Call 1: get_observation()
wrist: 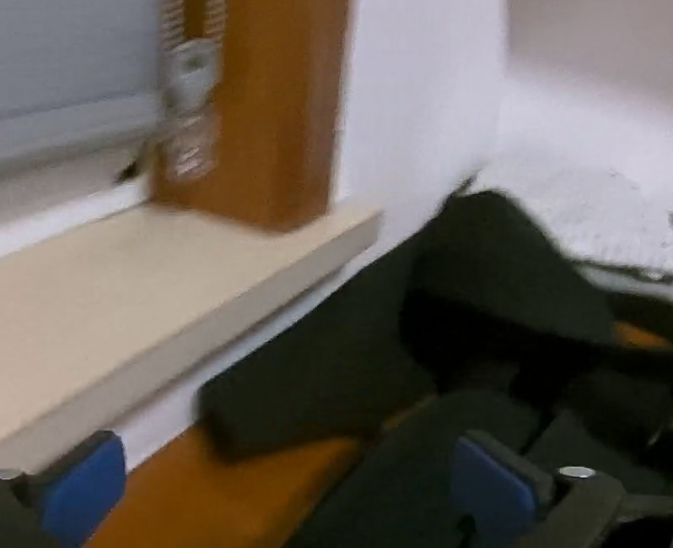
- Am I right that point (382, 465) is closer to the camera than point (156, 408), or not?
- yes
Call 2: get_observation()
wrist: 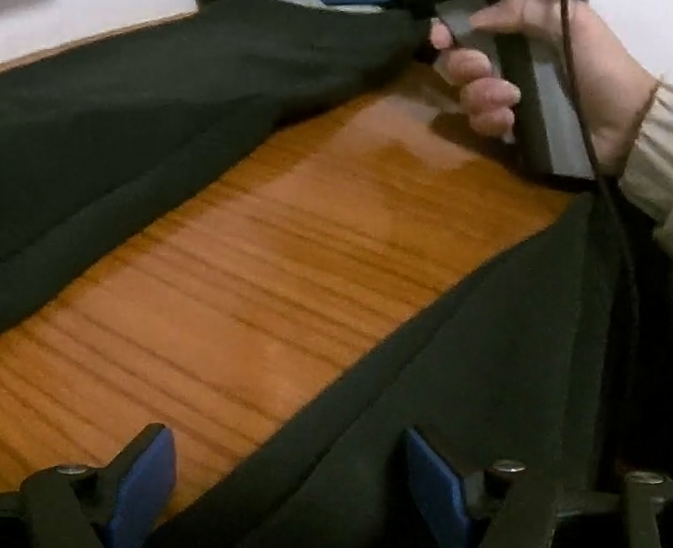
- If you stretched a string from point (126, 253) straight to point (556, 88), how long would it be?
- about 236mm
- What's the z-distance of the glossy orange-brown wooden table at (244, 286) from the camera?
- about 235mm
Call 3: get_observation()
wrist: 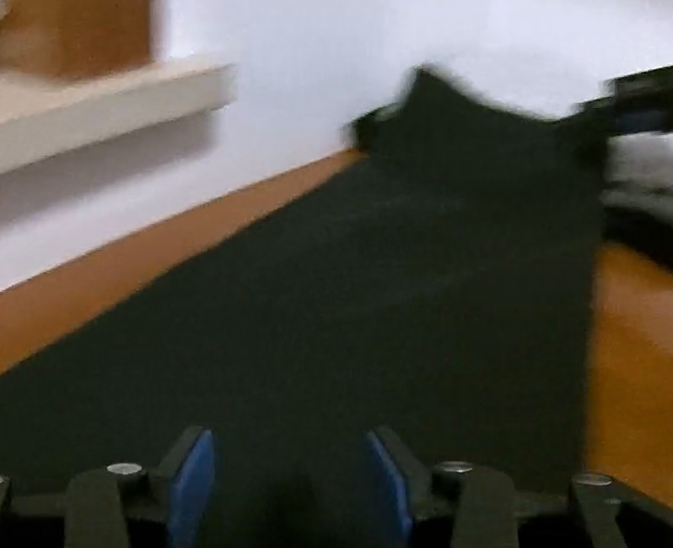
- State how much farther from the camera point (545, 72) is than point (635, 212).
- about 231mm
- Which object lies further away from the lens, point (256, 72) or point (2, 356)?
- point (256, 72)
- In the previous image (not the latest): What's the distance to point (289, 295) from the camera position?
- about 235mm
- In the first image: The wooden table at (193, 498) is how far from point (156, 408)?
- about 57mm
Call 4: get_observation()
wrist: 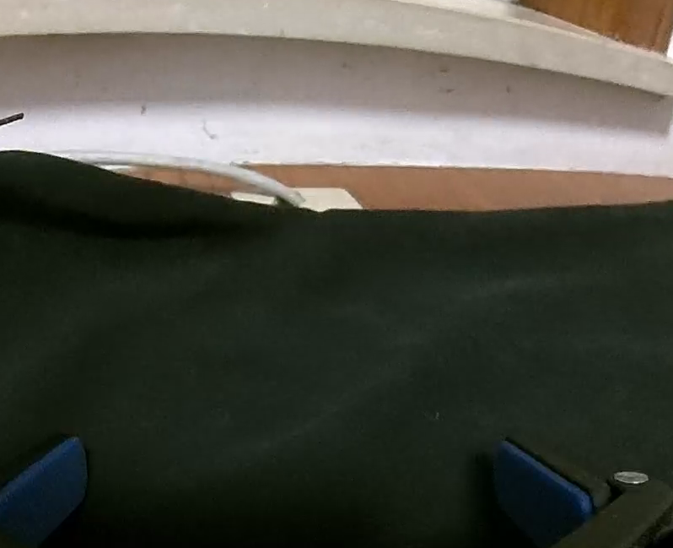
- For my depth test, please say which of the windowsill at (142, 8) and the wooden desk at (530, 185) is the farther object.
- the wooden desk
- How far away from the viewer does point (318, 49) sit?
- about 338mm
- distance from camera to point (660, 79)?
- about 418mm
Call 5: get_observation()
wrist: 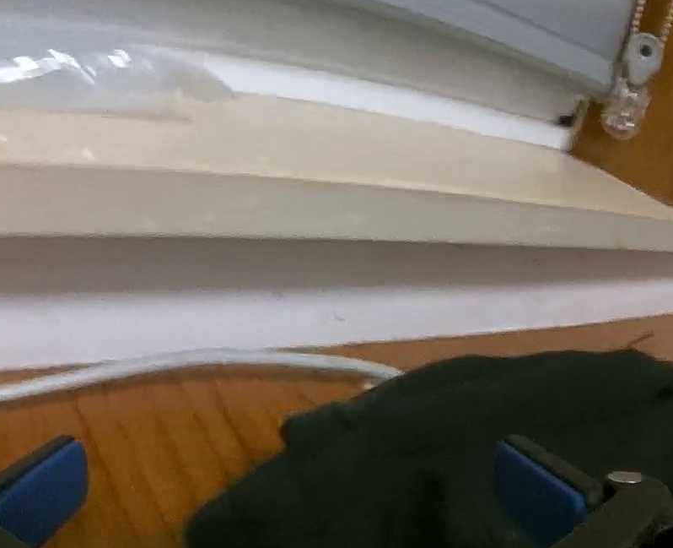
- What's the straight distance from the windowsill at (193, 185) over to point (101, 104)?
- about 63mm
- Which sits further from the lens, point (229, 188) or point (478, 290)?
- point (478, 290)
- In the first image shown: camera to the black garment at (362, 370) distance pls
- about 426mm
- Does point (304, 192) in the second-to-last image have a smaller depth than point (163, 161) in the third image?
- yes
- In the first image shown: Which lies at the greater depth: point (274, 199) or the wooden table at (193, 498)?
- point (274, 199)
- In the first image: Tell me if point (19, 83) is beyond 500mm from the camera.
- no
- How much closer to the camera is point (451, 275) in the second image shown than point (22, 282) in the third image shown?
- 84mm
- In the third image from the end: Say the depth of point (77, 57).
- about 312mm
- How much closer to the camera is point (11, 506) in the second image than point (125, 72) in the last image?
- 162mm
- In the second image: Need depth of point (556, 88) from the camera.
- about 322mm
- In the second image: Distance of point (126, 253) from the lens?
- about 245mm
